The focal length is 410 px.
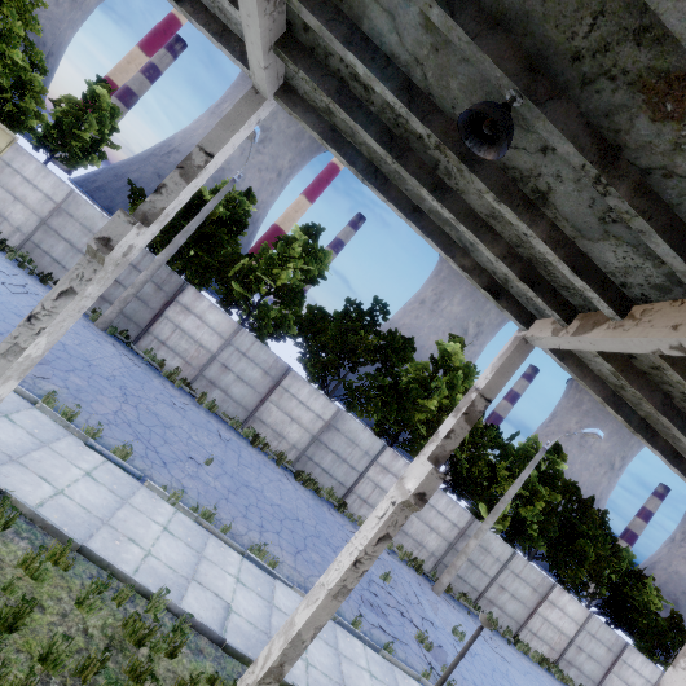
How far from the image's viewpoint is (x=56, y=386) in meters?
11.4

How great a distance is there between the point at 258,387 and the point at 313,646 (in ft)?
39.0

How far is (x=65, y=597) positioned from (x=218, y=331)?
13937 millimetres

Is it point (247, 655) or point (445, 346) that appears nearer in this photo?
point (247, 655)

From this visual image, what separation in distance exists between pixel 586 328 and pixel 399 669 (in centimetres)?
1058

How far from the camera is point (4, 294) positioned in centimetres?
1422

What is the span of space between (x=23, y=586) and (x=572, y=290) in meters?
8.77

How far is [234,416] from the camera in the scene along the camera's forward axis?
774 inches

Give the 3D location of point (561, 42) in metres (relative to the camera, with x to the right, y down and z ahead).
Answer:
(1.78, -2.45, 3.28)

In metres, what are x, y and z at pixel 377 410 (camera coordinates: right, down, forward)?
(1.92, 3.71, 22.49)

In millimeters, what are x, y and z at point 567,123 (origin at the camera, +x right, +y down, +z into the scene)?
(2022, -1969, 3609)

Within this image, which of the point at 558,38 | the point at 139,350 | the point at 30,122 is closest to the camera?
the point at 558,38

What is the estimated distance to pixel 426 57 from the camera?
4332 millimetres

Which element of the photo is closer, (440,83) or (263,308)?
(440,83)

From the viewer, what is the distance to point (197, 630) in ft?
24.3

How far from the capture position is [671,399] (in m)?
6.29

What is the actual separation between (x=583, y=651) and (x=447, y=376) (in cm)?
1668

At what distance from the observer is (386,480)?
2053cm

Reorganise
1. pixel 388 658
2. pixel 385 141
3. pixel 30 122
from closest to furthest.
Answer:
pixel 385 141 → pixel 388 658 → pixel 30 122

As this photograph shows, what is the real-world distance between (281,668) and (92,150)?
37.7m

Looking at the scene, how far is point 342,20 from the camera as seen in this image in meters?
4.62

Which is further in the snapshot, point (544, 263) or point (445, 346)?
point (445, 346)

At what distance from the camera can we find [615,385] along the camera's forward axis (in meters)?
7.13
